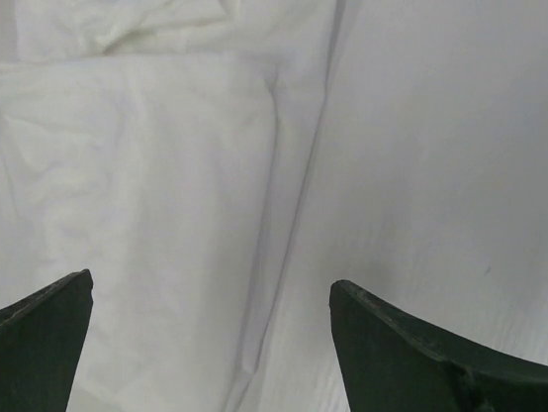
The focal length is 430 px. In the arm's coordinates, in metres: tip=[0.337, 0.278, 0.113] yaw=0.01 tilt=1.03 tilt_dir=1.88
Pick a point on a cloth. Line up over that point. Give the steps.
Cloth: at (135, 160)
Spot straight below the gripper: (288, 282)
Gap right in the picture ≈ -0.101 m
Gap up in the picture ≈ 0.077 m
Picture right, in the arm's axes = (cos(yaw), sin(yaw)) = (cos(0.01), sin(0.01)) = (1.000, 0.010)
Picture up, in the arm's axes = (-sin(yaw), cos(yaw)) = (-0.010, 1.000)
Move = gap right · picture right + gap up · picture up = -0.101 · (1.000, 0.010) + 0.077 · (-0.010, 1.000) = (-0.102, 0.076) m
Target = tip + move = (0.337, 0.278) + (-0.102, 0.076) = (0.235, 0.354) m
Length of the move = √((-0.102)² + 0.076²) = 0.127 m
Lined up to begin with (within 0.02 m)? 0.127 ≥ 0.02, so no
